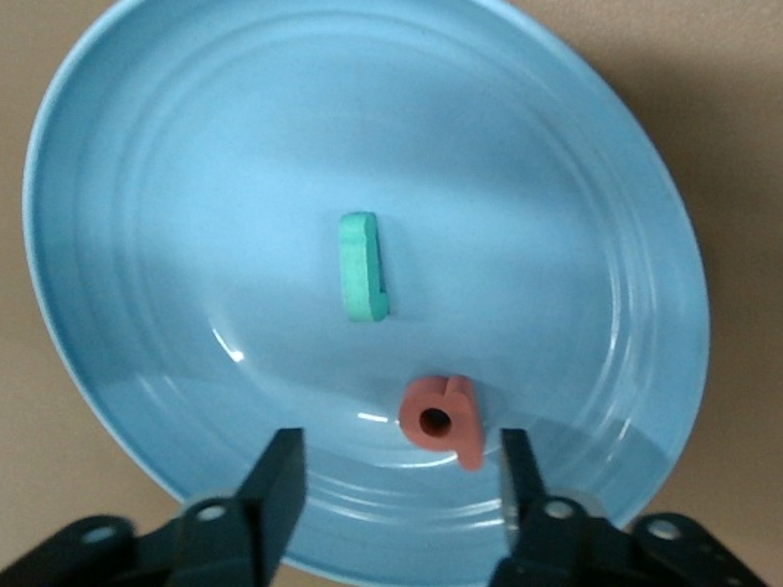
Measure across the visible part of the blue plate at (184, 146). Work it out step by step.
Actual size ≈ 18.7 cm
Edges: (51, 85), (683, 447)
Size in pixels = √((683 - 51)² + (447 - 85)²) = 728 px
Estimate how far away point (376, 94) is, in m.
0.152
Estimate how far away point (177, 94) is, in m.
0.161
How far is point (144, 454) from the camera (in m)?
0.199
